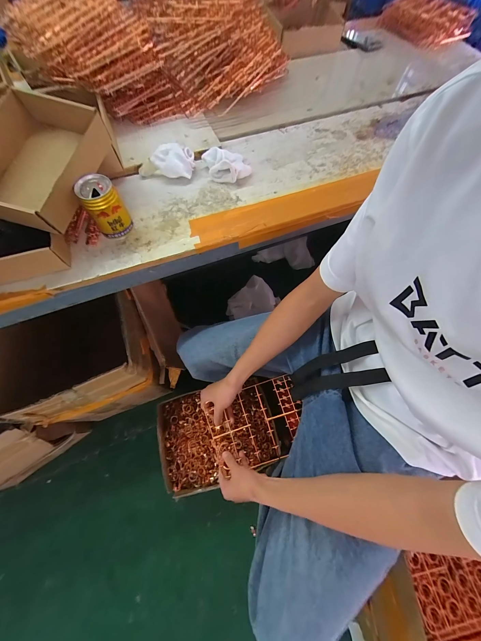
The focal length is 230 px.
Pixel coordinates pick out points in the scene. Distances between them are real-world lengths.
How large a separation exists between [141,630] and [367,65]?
1840 millimetres

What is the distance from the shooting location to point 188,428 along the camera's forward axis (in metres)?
0.745

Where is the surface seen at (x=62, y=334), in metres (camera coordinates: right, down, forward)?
(-0.514, 0.042, 0.668)

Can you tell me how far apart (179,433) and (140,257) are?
1.902ft

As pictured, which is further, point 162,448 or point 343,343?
point 162,448

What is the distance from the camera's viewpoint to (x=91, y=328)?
69.4 centimetres

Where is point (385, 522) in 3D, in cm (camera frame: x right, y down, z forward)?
(18.0, 25.2, 28.8)

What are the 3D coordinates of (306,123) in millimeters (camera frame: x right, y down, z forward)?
(169, -506, 593)

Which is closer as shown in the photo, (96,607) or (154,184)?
(154,184)

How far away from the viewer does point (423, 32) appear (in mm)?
715

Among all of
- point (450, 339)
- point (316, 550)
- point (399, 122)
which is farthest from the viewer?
point (399, 122)

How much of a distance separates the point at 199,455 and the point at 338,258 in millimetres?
680

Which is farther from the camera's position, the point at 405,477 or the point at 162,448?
the point at 162,448

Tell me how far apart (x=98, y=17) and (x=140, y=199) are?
0.328 metres

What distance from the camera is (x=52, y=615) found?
731 millimetres

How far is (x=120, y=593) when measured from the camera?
747mm

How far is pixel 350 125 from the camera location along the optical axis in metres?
0.595

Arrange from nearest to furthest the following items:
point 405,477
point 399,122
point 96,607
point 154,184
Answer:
1. point 405,477
2. point 154,184
3. point 399,122
4. point 96,607

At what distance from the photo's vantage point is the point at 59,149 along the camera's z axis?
0.429m

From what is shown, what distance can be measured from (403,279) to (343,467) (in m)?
0.311

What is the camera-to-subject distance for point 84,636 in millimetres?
707

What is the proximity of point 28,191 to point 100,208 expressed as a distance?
0.145 m

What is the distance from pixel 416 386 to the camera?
0.301 m
